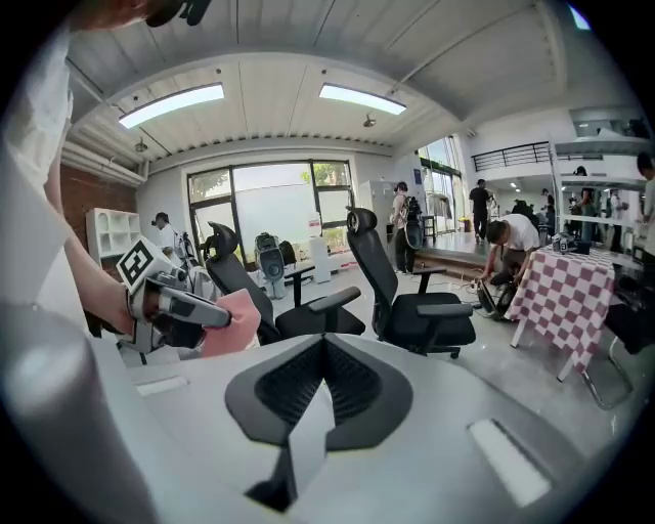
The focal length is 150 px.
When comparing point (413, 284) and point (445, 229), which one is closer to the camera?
point (413, 284)

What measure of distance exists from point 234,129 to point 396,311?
3.741m

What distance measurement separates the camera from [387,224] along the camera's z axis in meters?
3.454

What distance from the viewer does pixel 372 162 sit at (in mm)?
3695

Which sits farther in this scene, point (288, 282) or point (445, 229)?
point (445, 229)

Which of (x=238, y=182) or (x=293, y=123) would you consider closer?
(x=293, y=123)

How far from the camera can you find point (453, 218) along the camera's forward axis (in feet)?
14.604

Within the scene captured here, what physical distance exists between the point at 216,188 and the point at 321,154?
2.645 metres

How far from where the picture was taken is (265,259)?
2.113 m

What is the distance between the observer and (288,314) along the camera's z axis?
3.569 ft

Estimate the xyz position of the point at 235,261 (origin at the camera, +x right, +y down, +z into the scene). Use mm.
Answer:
(-553, 16, 870)

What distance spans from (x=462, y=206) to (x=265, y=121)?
6.375 m

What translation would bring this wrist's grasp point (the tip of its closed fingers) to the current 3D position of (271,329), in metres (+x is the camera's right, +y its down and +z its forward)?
(-0.244, 0.272, 0.551)

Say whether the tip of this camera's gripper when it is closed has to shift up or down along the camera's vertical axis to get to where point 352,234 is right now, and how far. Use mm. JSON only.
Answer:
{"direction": "up", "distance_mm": 178}

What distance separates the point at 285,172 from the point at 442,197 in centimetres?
502.5

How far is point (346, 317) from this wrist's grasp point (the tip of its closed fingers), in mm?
923

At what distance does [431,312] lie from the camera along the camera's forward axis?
0.562 meters

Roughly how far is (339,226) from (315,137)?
2270 millimetres

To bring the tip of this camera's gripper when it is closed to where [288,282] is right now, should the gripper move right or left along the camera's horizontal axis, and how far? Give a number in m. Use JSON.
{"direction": "left", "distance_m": 0.747}

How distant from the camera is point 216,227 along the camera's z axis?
600mm

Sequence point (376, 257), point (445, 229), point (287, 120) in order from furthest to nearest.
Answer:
point (445, 229) > point (287, 120) > point (376, 257)

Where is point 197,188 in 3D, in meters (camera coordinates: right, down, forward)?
(-3.051, -1.662, 2.832)

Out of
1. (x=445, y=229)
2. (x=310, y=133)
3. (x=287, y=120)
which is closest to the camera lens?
(x=287, y=120)

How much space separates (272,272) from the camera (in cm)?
221.8

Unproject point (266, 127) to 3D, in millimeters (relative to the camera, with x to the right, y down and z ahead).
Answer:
(-1153, -2560, 2348)

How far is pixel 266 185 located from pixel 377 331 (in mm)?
3714

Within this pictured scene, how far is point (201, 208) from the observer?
292.3 cm
